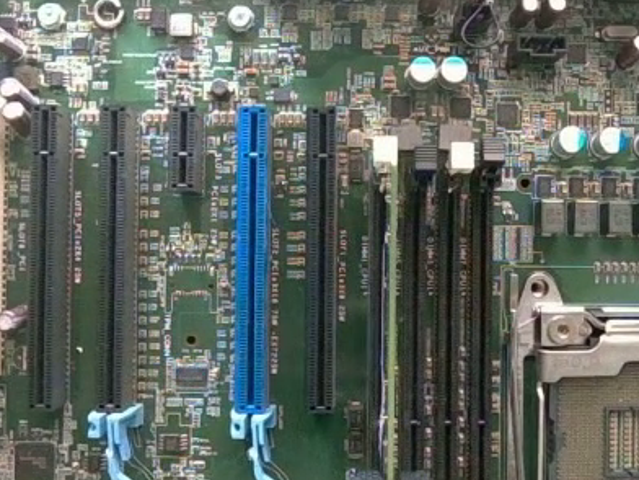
Give the pixel coordinates of the motherboard. (Use "n/a" if it's out of view.)
196,80

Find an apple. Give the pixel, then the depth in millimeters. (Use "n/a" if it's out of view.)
n/a

Where in the image can you see an empty CPU socket? (Use "n/a" if it's out of view.)
631,415

